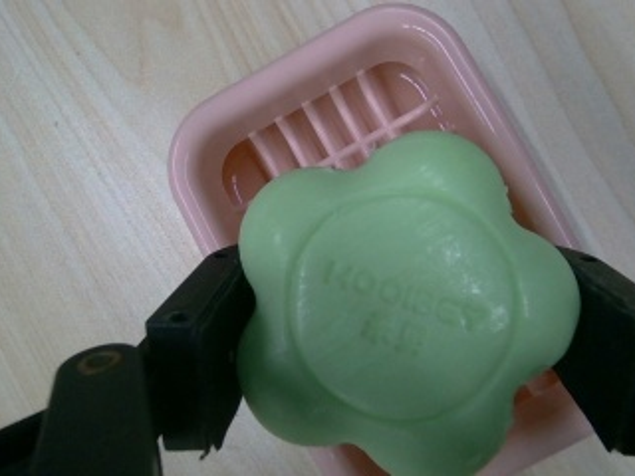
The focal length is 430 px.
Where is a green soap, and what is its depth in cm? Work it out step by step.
Location: (417, 302)
Edges: (259, 300), (579, 305)
Span in pixels = √((579 − 259)² + (305 − 300)²) = 320 px
Physical span ≈ 5.6 cm
Distance = focal length × physical span / span in pixels = 430 × 5.6 / 320 = 7.5 cm
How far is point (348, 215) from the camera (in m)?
0.07
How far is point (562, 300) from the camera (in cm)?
7.3
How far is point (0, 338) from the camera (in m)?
0.15
